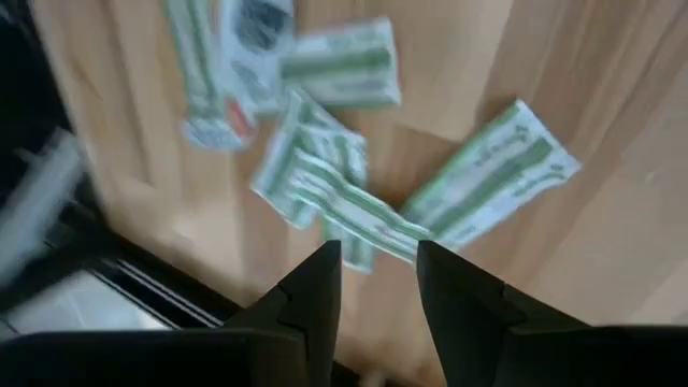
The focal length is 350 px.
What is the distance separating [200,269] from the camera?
0.999 feet

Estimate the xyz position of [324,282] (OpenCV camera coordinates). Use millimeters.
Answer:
(-6, 19, 76)

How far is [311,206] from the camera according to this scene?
203mm

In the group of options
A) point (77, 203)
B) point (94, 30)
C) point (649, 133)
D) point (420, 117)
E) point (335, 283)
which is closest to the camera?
point (335, 283)

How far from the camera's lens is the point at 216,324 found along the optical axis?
12.03 inches

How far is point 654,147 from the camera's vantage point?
0.386ft

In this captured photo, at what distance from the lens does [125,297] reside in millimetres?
364

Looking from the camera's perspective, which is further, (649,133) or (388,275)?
(388,275)

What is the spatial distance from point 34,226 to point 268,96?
27.4 cm

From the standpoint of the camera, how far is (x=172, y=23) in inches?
7.43

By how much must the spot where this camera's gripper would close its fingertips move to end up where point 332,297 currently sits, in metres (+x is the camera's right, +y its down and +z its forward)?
(-0.015, 0.006, -0.026)

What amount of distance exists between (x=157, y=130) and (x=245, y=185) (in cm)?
7.9

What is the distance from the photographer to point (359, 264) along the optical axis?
208 mm

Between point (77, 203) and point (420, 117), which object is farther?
point (77, 203)

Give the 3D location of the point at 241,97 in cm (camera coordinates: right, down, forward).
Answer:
(-5.9, -5.2, 18.8)

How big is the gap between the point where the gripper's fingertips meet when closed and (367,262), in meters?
0.098

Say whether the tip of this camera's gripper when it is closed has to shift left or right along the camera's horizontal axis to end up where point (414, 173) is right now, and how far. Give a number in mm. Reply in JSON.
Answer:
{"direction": "right", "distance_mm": 19}

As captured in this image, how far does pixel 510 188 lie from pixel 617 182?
0.120 feet

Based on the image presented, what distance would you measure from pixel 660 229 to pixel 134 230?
38.0cm

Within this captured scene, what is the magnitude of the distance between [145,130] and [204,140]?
63 mm

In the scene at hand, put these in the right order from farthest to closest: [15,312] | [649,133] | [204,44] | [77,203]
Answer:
1. [77,203]
2. [15,312]
3. [204,44]
4. [649,133]

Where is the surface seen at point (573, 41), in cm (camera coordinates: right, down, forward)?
(7.4, -5.0, 11.4)

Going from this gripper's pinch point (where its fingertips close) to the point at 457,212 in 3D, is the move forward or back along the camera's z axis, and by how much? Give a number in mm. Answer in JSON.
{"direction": "forward", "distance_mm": 52}

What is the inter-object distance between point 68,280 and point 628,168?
425mm

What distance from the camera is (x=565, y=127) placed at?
127 millimetres

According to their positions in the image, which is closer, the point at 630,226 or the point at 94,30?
the point at 630,226

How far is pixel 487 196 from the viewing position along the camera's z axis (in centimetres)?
15.1
